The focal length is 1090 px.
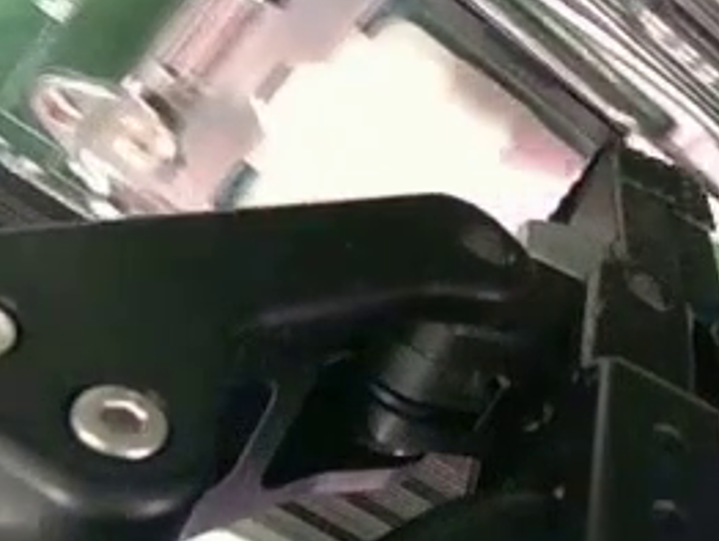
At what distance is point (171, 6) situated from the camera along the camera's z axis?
0.166 metres

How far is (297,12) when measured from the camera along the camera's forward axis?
6.21 inches

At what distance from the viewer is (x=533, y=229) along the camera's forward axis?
13.5 centimetres

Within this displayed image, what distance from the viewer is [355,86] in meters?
0.161

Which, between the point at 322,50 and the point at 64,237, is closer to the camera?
the point at 64,237

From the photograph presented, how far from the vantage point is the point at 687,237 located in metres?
0.140

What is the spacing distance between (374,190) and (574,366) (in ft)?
0.227

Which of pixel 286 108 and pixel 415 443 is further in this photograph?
pixel 286 108

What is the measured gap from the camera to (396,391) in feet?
0.363

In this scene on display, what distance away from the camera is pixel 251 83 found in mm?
165

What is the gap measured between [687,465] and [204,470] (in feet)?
0.130

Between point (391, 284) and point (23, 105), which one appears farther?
point (23, 105)

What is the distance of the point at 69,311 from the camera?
0.086 m

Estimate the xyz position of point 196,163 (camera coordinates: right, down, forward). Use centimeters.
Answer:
(-2.4, -1.6, 17.4)

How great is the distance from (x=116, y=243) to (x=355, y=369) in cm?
2.8

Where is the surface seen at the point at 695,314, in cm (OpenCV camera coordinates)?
(4.0, 0.5, 12.7)

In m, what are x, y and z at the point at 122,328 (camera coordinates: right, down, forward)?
(-0.017, 0.004, 0.086)

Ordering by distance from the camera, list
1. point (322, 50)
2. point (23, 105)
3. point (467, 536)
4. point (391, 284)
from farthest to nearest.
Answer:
point (23, 105)
point (322, 50)
point (391, 284)
point (467, 536)

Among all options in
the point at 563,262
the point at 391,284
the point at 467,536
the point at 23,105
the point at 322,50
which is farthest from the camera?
the point at 23,105

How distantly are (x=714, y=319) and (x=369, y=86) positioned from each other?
0.063m

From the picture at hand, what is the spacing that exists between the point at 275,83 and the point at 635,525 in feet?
0.332

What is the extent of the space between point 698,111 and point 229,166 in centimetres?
7.2

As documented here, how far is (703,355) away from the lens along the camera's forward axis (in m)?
0.121
